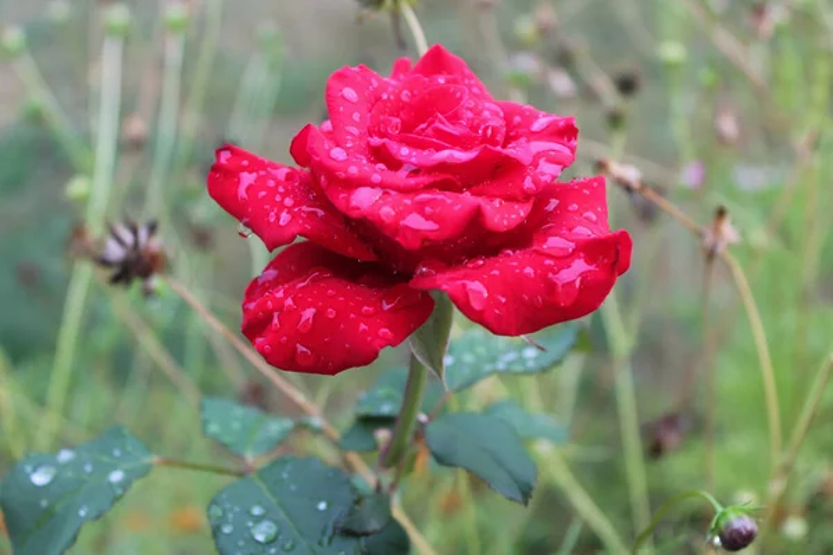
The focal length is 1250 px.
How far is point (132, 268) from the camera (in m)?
0.350
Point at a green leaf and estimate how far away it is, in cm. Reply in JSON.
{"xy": [504, 354], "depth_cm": 31.9}
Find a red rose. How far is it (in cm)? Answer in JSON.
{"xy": [417, 217], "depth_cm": 23.6}
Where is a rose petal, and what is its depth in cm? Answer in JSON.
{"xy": [542, 267], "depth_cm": 24.0}
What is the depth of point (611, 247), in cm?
23.8
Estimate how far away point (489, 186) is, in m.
0.248
